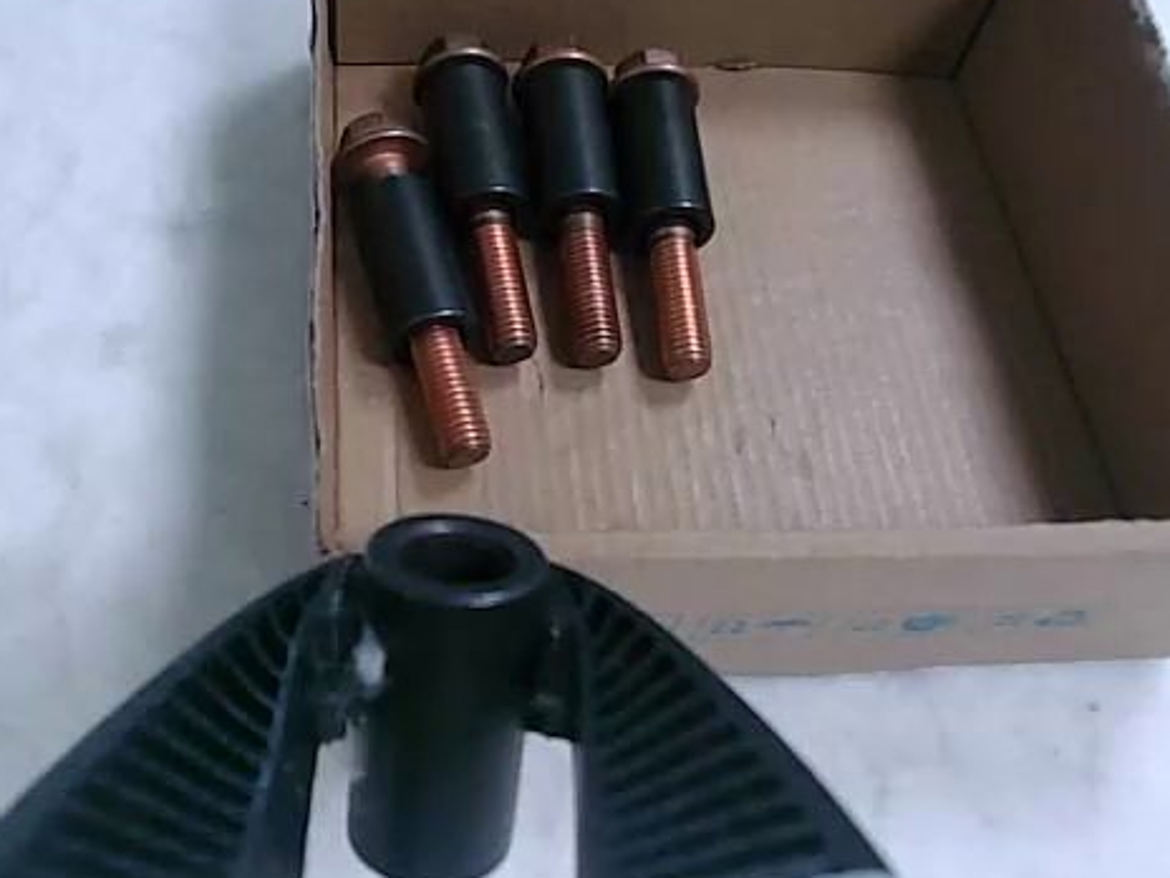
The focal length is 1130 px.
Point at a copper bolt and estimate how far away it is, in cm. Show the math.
Pixel: (450, 394)
Edges: (428, 326), (470, 463)
Span in the image = √((470 − 428)² + (463 − 326)²) = 143 px
Actual span ≈ 2.7 cm
Distance from the camera = focal length × actual span / span in the image = 1130 × 2.7 / 143 = 21.3 cm
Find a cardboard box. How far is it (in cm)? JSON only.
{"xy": [977, 435], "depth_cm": 22.0}
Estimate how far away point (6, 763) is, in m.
0.176
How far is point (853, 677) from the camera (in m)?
0.194
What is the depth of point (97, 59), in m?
0.252
